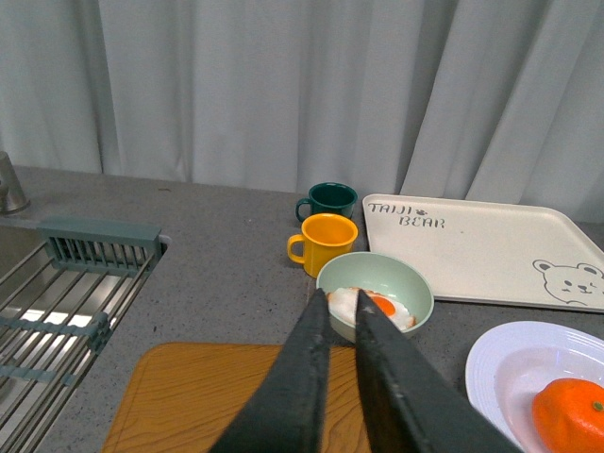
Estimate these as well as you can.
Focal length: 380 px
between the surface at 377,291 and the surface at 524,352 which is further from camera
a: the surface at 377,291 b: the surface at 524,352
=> a
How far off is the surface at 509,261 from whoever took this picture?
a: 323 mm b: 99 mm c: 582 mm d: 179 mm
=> c
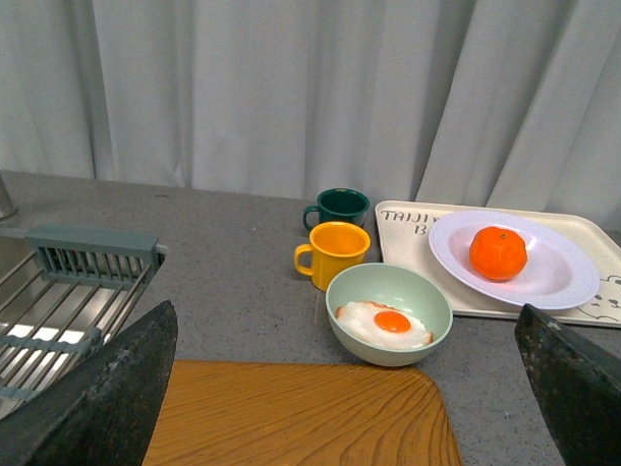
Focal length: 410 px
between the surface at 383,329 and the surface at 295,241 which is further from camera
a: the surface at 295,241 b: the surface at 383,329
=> a
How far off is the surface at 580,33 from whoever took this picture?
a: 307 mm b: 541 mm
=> b
